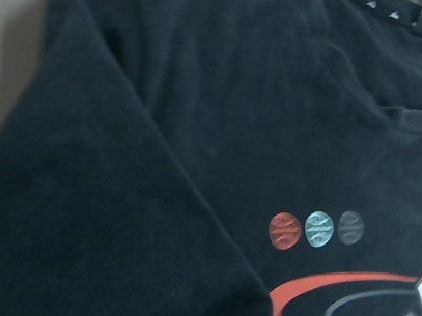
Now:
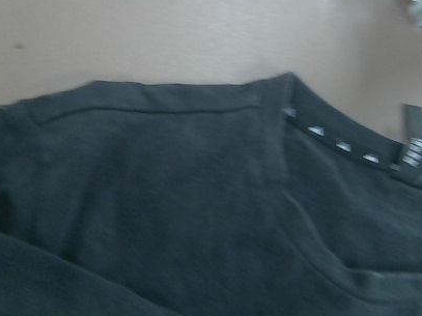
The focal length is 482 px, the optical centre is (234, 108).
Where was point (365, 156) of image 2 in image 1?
[390, 14]
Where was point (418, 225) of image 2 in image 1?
out of view
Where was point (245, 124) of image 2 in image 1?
out of view
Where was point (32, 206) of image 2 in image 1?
[135, 39]
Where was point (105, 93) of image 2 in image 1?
out of view
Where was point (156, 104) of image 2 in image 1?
out of view
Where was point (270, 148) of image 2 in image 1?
[314, 2]
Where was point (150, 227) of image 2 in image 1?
[226, 63]
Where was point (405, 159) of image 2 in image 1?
out of view
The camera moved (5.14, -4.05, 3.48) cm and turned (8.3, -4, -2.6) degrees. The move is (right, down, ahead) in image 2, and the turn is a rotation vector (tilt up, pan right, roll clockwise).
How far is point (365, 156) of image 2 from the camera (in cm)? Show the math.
Same point in image 1: (390, 14)
Lens distortion: small
Without the rotation = (390, 14) rotated by (-8.3, 4, 2.6) degrees = (428, 91)
Shift in y = 91 - 156 = -65 px
Pixels from centre = 91 - 108 = -17 px
Depth = (focal length · move down - pixels from centre · move ahead) / shift = (482 · (-4.05) - (-17) · 3.48) / (-65) = (-1952.1 - (-59.16)) / (-65) = -1892.94 / (-65) = 29.1 cm
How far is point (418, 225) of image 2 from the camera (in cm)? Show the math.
Same point in image 1: out of view, so can't triangulate
Estimated depth ≈ 29.3 cm
